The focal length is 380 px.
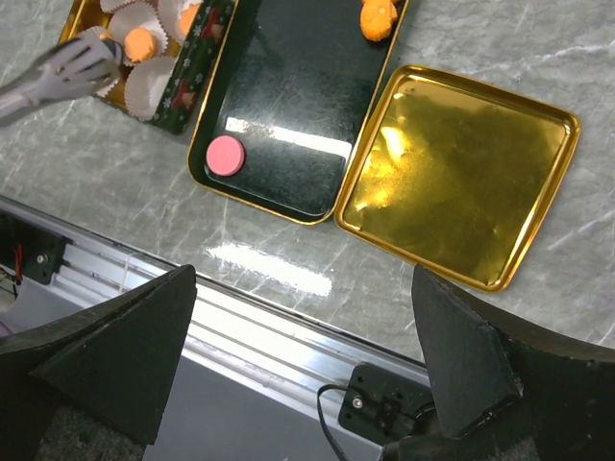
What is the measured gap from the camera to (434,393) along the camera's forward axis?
118 millimetres

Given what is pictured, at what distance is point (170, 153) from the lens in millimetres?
455

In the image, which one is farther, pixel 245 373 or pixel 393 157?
pixel 245 373

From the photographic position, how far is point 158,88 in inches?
17.85

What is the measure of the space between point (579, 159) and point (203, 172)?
37.7 centimetres

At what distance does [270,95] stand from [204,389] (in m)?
0.343

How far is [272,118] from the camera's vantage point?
0.413 meters

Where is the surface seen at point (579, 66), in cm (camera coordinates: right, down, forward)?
(23.7, -14.5, 33.3)

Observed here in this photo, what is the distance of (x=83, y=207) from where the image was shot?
0.493 m

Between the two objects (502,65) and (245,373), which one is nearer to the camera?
(502,65)

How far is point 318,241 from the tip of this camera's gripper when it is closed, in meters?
0.251

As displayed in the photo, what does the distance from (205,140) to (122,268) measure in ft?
0.640

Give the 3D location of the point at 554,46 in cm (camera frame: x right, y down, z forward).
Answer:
(21.9, -16.6, 34.0)

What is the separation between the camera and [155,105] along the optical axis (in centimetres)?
45.4

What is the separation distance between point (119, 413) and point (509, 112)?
1.233ft

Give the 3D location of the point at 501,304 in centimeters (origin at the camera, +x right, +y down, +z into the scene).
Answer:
(17.3, 7.1, 34.8)

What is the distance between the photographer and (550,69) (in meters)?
0.340

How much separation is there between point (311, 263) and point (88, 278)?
30.4 centimetres

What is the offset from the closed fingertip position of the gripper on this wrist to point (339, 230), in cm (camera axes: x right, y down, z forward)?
(3.1, -1.6, 24.4)

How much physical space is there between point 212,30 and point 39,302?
1.390 ft

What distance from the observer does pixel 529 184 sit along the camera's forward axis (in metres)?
0.341

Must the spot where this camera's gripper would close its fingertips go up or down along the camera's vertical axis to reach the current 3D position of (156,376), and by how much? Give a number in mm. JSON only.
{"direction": "down", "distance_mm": 26}

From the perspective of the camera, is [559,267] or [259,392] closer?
[559,267]

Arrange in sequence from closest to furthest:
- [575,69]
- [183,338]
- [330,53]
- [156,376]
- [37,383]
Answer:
[37,383] → [156,376] → [183,338] → [575,69] → [330,53]

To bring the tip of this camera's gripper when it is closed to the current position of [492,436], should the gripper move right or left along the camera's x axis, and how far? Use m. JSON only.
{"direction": "right", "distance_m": 0.043}

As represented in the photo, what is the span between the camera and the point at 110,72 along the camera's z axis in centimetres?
35.7

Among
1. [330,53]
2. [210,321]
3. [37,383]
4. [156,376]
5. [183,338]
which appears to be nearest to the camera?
[37,383]
